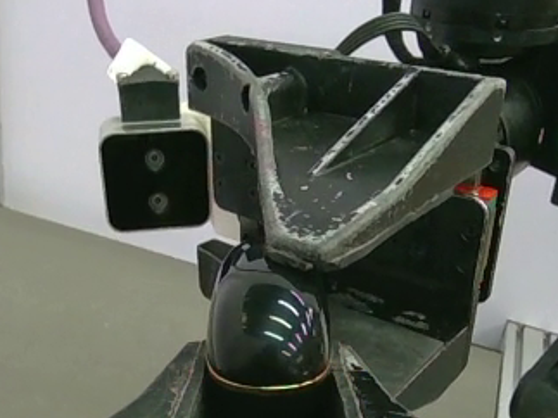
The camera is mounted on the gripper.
The spot at (68,139) is it farther from camera than the spot at (294,316)? (yes/no) yes
What distance is there between the spot at (531,31) and the charging case at (266,351)? Roughly 7.0 inches.
depth of the charging case at (266,351) About 4.5 inches from the camera.
Which one is closer up, the spot at (531,31) or the spot at (199,12)? Looks like the spot at (531,31).
How far does the spot at (327,259) lie from the point of view of this shot? The camera is 4.8 inches from the spot at (327,259).
distance from camera to the spot at (505,38)? 9.5 inches or so.
From this vantage point, how far off is the spot at (261,334)? Around 4.5 inches.
